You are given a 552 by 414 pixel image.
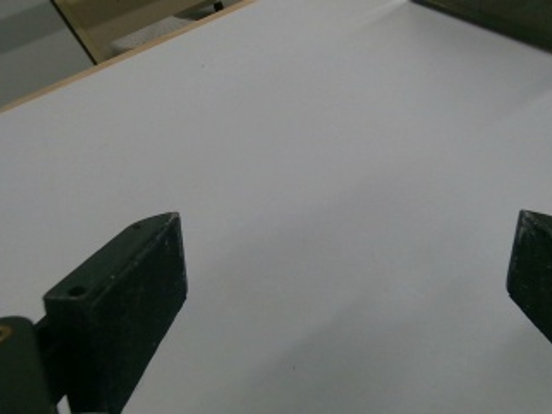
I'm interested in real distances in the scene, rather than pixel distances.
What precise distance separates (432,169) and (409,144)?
0.02 meters

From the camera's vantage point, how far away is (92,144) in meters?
0.27

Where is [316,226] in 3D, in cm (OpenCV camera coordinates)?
(1.9, 0.9, 17.1)

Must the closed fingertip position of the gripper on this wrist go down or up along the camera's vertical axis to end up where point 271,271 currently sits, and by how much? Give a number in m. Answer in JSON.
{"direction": "down", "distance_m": 0.020}

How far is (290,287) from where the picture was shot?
0.15 m

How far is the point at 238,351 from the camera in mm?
143

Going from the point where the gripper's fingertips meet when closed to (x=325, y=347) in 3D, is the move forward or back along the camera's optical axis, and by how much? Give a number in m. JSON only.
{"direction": "forward", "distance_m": 0.022}

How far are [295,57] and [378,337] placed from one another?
0.709 feet

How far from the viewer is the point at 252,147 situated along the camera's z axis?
0.726 ft

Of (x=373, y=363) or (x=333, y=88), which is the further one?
(x=333, y=88)

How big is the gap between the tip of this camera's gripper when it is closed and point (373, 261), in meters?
0.05

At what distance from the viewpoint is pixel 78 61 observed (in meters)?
1.20

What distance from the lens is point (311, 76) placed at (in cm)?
25.4

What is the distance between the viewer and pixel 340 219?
0.17m

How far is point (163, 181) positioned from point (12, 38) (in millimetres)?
1183

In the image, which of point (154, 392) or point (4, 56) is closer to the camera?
point (154, 392)

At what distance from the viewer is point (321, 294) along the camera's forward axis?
0.15 m

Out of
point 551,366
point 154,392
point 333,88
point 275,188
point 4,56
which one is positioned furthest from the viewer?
point 4,56

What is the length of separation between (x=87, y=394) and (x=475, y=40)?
0.27 meters

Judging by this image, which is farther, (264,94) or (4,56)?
(4,56)

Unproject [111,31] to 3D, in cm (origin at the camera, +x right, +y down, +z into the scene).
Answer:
(-51.9, -55.6, 122.7)

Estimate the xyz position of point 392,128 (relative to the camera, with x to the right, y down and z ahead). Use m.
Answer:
(0.064, -0.043, 0.199)

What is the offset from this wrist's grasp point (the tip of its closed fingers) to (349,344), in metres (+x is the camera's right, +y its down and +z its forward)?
(0.008, 0.042, 0.020)

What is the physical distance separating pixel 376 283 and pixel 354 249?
0.02 meters

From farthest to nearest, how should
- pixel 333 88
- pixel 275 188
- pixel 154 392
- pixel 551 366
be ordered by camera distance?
1. pixel 333 88
2. pixel 275 188
3. pixel 154 392
4. pixel 551 366

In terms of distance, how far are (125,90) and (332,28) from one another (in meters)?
0.17

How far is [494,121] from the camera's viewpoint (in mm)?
182
